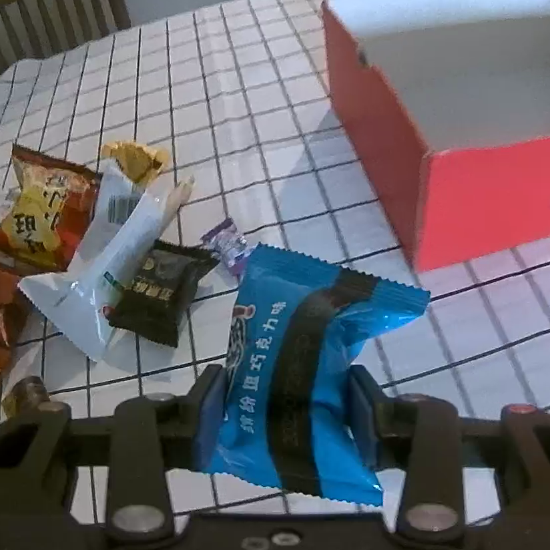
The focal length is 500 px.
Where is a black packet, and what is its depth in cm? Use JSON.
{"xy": [151, 306], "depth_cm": 30.5}
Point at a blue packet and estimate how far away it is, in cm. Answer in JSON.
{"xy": [303, 316], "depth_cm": 12.4}
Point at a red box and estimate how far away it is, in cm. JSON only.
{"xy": [503, 111], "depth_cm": 40.8}
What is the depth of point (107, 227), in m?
0.34
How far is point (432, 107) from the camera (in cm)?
42.0
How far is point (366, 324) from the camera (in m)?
0.13
